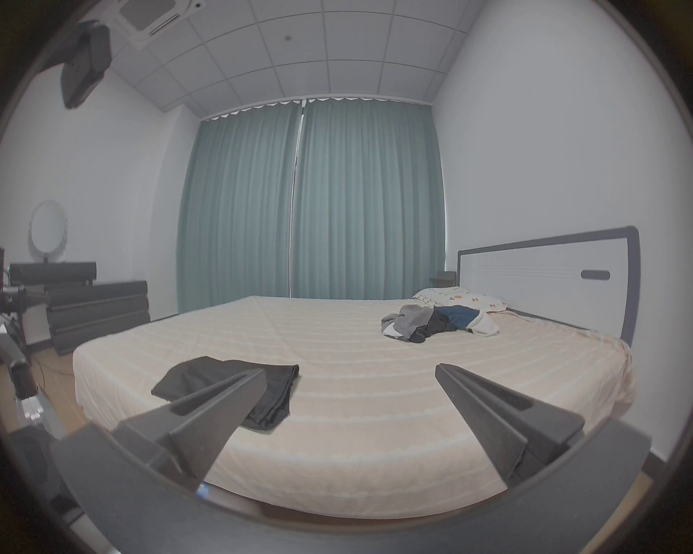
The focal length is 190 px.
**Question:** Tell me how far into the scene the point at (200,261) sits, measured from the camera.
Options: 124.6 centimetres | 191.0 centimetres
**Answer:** 191.0 centimetres

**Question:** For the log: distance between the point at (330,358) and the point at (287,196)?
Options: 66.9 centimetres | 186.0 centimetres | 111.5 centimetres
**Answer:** 186.0 centimetres

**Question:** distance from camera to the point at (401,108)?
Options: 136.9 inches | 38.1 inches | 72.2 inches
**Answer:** 72.2 inches

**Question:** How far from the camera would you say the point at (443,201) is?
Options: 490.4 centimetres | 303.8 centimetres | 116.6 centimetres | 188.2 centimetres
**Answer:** 188.2 centimetres

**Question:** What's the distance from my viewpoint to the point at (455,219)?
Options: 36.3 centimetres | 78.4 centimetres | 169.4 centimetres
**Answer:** 169.4 centimetres

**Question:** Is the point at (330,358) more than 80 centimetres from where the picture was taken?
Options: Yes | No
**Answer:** No

